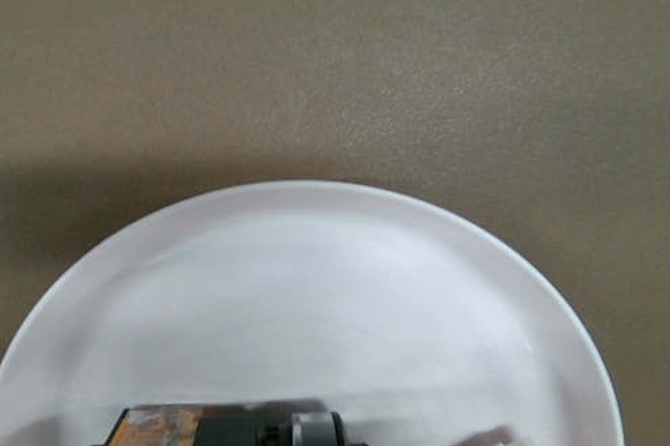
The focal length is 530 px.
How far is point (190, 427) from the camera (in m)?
0.15
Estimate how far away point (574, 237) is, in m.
0.15
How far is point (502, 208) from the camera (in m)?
0.15
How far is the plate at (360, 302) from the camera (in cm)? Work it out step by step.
True size ≈ 16.5 cm
Edge pixels: (13, 341), (612, 392)
Apparent size = √((612 - 13)² + (392 - 341)²) = 601 px
Depth = focal length · true size / apparent size = 530 · 16.5 / 601 = 14.6 cm
